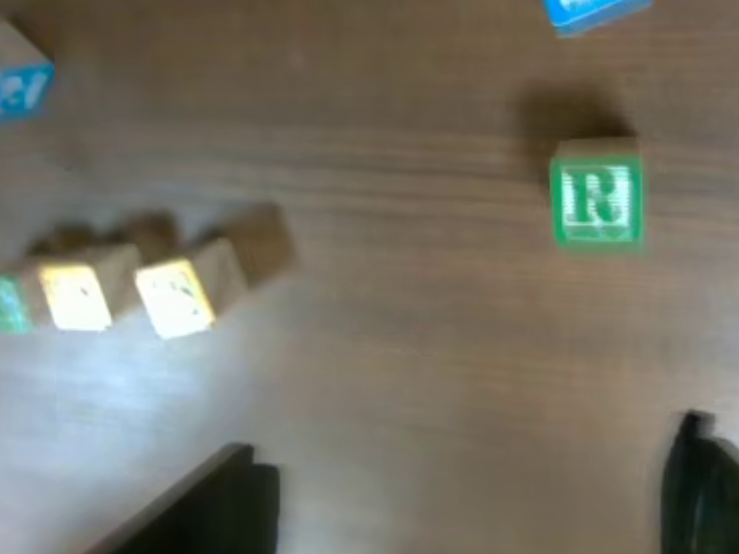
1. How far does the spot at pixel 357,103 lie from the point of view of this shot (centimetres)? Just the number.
26.7
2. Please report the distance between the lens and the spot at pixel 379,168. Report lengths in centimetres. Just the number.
27.4
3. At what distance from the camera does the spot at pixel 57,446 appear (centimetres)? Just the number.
42.7
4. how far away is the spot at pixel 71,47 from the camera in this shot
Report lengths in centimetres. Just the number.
30.7
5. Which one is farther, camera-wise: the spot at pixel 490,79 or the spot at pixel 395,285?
spot at pixel 395,285
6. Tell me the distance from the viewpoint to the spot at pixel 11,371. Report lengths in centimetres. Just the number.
41.4
